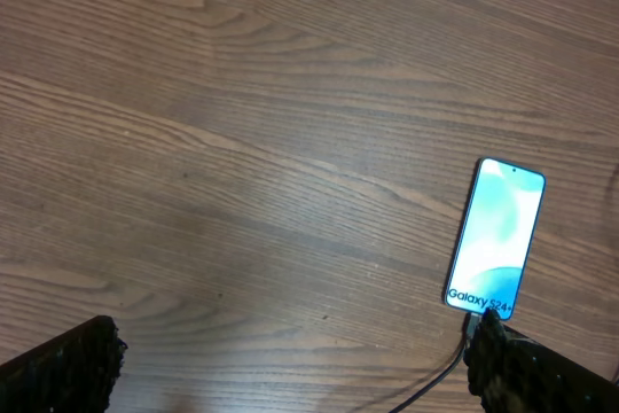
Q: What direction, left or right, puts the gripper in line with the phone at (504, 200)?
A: right
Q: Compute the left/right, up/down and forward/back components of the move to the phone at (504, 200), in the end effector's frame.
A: 21.0 cm to the right, then 9.0 cm down, then 27.6 cm forward.
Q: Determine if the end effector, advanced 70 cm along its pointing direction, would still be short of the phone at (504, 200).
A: No.
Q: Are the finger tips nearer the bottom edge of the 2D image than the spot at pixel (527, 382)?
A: No.
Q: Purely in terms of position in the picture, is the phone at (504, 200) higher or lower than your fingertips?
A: Higher.
